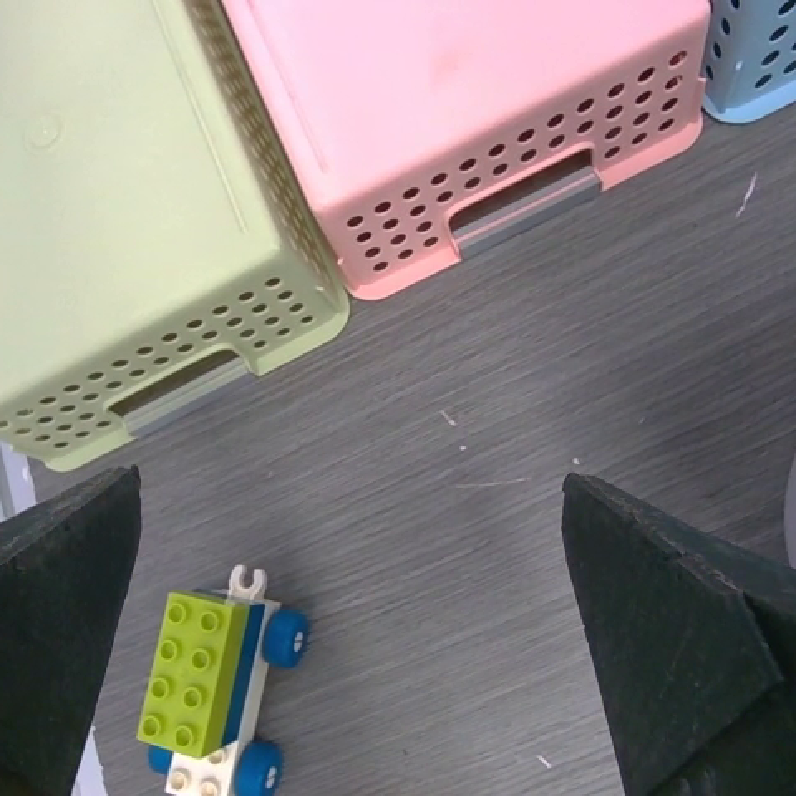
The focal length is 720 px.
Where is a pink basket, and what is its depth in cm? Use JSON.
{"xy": [441, 98], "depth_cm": 32.1}
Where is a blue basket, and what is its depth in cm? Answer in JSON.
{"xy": [788, 48], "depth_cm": 33.4}
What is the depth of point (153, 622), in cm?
38.8
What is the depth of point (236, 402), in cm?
40.6
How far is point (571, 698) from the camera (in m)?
0.325
